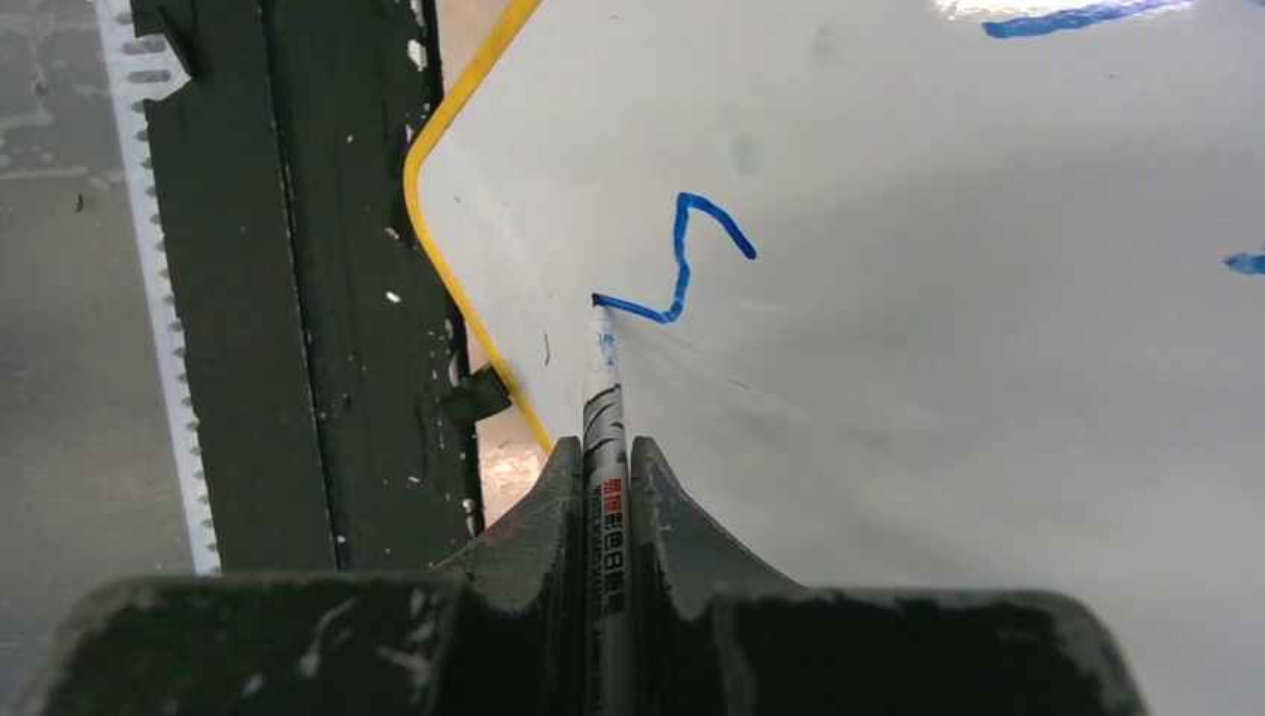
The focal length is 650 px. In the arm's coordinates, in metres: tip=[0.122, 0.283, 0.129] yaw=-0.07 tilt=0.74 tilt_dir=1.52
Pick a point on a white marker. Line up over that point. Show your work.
White marker: pixel (604, 419)
Going straight down, the gripper lands at: (622, 407)
Error right in the image ≈ -0.002 m
Error up in the image ≈ 0.007 m
Image right, in the arm's axes = (cos(yaw), sin(yaw)) = (cos(-0.07), sin(-0.07)) = (0.998, -0.070)
Image up, in the arm's axes = (-sin(yaw), cos(yaw)) = (0.070, 0.998)
Move = error right × image right + error up × image up = -0.002 × (0.998, -0.070) + 0.007 × (0.070, 0.998) = (-0.002, 0.007) m
Target = tip + move = (0.122, 0.283) + (-0.002, 0.007) = (0.120, 0.290) m
Length of the move = √((-0.002)² + 0.007²) = 0.007 m
Lined up already (within 0.02 m)? 0.007 < 0.02, so yes
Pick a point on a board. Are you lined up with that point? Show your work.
Board: pixel (925, 375)
Going straight down, the gripper lands at: (622, 407)
Error right in the image ≈ 0.067 m
Error up in the image ≈ 0.019 m
Image right, in the arm's axes = (cos(yaw), sin(yaw)) = (cos(-0.07), sin(-0.07)) = (0.998, -0.070)
Image up, in the arm's axes = (-sin(yaw), cos(yaw)) = (0.070, 0.998)
Move = error right × image right + error up × image up = 0.067 × (0.998, -0.070) + 0.019 × (0.070, 0.998) = (0.068, 0.014) m
Target = tip + move = (0.122, 0.283) + (0.068, 0.014) = (0.190, 0.297) m
Length of the move = √(0.068² + 0.014²) = 0.069 m
Lined up (within 0.02 m)? 0.069 ≥ 0.02, so no
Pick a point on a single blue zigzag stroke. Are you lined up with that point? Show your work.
Single blue zigzag stroke: pixel (685, 269)
Going straight down, the gripper lands at: (622, 407)
Error right in the image ≈ 0.017 m
Error up in the image ≈ 0.041 m
Image right, in the arm's axes = (cos(yaw), sin(yaw)) = (cos(-0.07), sin(-0.07)) = (0.998, -0.070)
Image up, in the arm's axes = (-sin(yaw), cos(yaw)) = (0.070, 0.998)
Move = error right × image right + error up × image up = 0.017 × (0.998, -0.070) + 0.041 × (0.070, 0.998) = (0.020, 0.040) m
Target = tip + move = (0.122, 0.283) + (0.020, 0.040) = (0.142, 0.323) m
Length of the move = √(0.020² + 0.040²) = 0.045 m
Lined up (within 0.02 m)? 0.045 ≥ 0.02, so no
